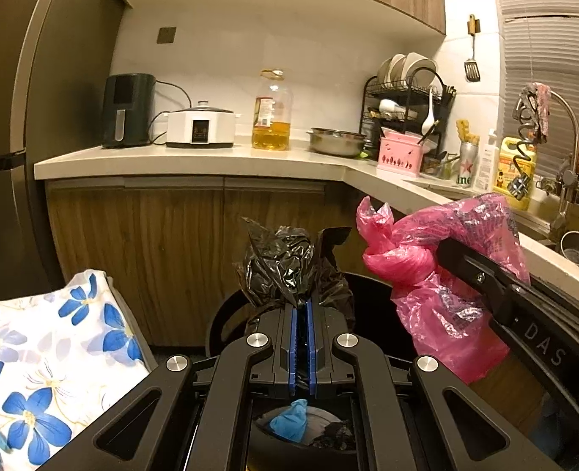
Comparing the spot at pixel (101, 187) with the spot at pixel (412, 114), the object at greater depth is the spot at pixel (412, 114).
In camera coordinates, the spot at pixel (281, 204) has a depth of 29.5 inches.
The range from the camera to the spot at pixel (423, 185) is 26.4 inches.
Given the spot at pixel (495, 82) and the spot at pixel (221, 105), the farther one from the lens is the spot at pixel (221, 105).
